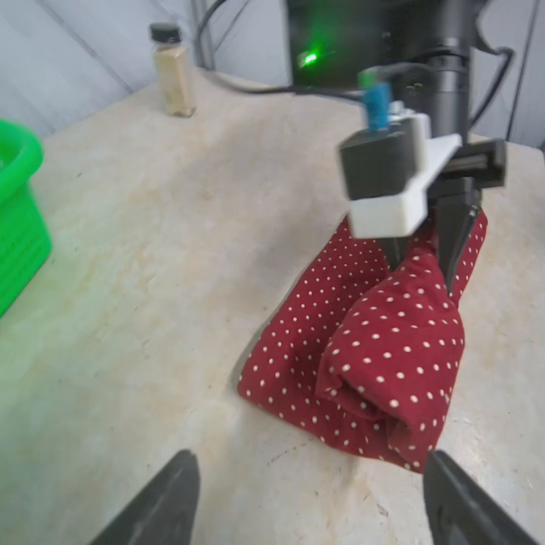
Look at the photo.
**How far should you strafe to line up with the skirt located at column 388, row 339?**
0.049 meters right.

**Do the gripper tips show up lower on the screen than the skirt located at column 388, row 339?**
Yes.

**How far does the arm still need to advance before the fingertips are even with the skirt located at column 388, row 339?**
Roughly 0.069 meters.

